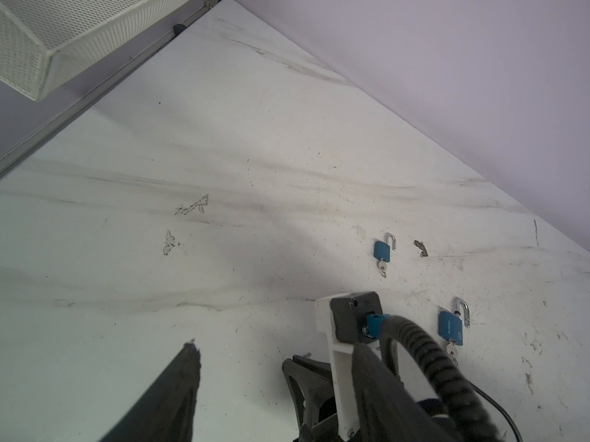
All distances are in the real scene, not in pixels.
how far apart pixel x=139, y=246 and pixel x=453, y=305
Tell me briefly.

Approximately 47.0 cm.

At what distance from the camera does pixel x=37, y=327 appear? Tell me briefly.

About 21.4 cm from the camera.

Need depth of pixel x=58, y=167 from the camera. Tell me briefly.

About 26.6 cm.

